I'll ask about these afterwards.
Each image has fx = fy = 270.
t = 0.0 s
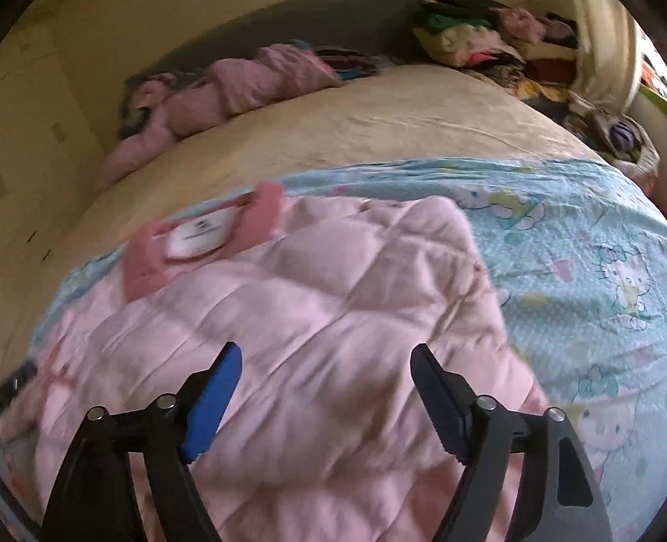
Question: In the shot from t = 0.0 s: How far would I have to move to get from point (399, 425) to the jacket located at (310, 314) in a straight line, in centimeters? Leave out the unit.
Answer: 8

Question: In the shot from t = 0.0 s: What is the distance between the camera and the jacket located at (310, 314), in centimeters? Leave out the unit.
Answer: 16

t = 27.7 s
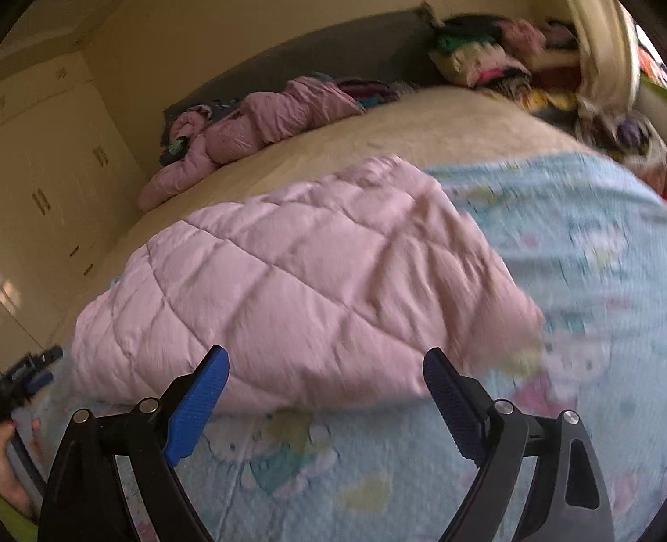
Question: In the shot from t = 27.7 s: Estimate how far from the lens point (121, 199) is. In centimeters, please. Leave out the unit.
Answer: 192

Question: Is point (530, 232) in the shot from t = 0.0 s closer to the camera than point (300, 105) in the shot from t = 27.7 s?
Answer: Yes.

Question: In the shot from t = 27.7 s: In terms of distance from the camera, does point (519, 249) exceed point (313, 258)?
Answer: Yes.

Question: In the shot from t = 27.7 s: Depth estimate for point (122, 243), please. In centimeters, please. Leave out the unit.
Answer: 104

